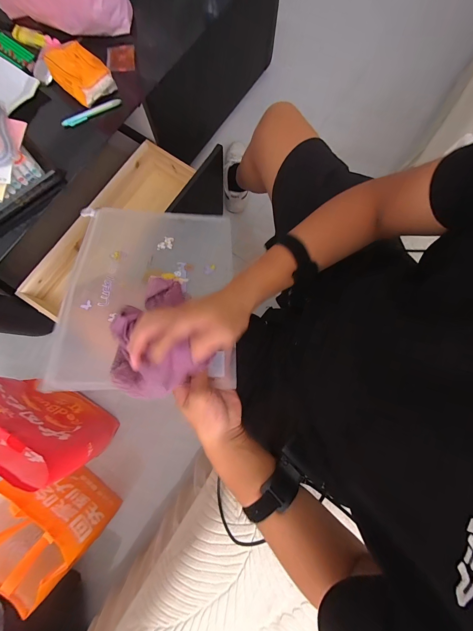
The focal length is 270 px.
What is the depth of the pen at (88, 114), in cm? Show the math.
Edge pixels: (62, 126), (121, 100)
Actual size across the line of sight ≈ 14.5 cm
Size in the image = √((121 - 62)² + (126 - 100)²) = 64 px
Depth = focal length · actual size / size in the image = 270 · 14.5 / 64 = 61.2 cm
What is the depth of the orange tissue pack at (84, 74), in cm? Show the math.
Edge pixels: (49, 46), (102, 97)
Actual size across the line of sight ≈ 16.2 cm
Size in the image = √((102 - 49)² + (97 - 46)²) = 74 px
Depth = focal length · actual size / size in the image = 270 · 16.2 / 74 = 59.1 cm
